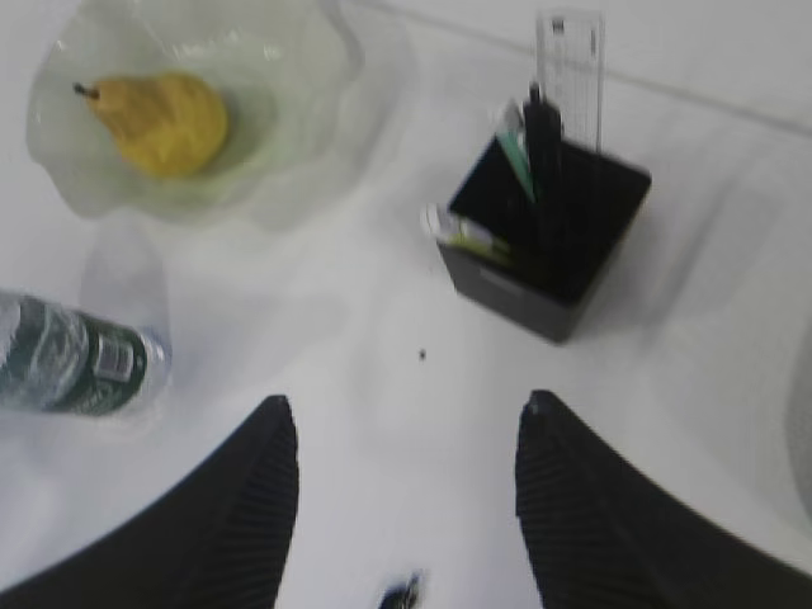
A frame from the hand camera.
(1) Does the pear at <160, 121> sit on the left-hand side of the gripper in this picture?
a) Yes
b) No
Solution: a
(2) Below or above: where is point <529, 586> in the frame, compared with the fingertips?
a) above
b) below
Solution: b
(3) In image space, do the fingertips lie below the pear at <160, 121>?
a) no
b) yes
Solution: b
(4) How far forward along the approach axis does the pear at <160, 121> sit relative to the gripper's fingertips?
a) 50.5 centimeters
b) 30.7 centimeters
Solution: b
